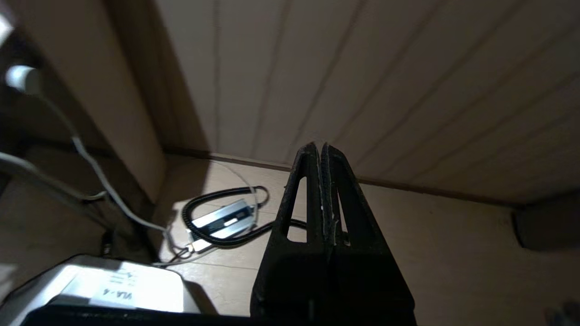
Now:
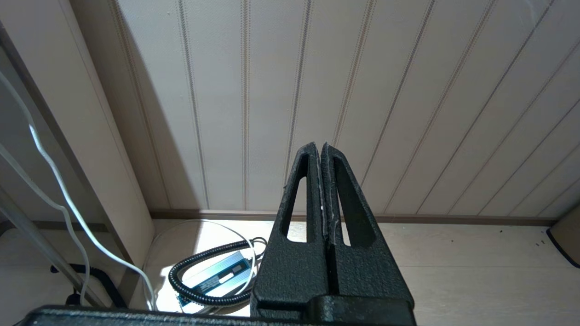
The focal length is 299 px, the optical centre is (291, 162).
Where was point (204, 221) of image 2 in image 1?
[213, 162]
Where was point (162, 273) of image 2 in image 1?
[174, 207]
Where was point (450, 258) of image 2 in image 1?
[424, 227]
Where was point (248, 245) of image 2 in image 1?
[251, 191]
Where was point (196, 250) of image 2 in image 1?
[204, 189]
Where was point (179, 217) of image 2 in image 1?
[190, 154]
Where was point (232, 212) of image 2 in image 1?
[240, 156]
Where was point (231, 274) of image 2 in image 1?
[235, 219]
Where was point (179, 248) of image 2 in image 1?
[189, 184]
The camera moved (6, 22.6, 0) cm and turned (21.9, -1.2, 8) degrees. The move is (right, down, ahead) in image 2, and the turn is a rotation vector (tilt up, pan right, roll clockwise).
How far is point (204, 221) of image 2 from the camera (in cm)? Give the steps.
Same point in image 1: (213, 162)
Lens distortion: small
Without the rotation = (213, 162) rotated by (-21.9, 1.2, -8) degrees = (223, 293)
Parallax in y = 293 - 221 = 72 px
Pixels from centre = 293 - 162 = 131 px
Depth = (focal length · move down - pixels from centre · move ahead) / parallax = (299 · 22.6 - 131 · 0) / 72 = (6757.4 - 0) / 72 = 6757.4 / 72 = 93.9 cm
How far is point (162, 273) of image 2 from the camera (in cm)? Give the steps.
Same point in image 1: (174, 207)
Lens distortion: small
Without the rotation = (174, 207) rotated by (-21.9, 1.2, -8) degrees = (181, 356)
Parallax in y = 356 - 273 = 83 px
Pixels from centre = 356 - 162 = 194 px
Depth = (focal length · move down - pixels from centre · move ahead) / parallax = (299 · 22.6 - 194 · 0) / 83 = (6757.4 - 0) / 83 = 6757.4 / 83 = 81.4 cm
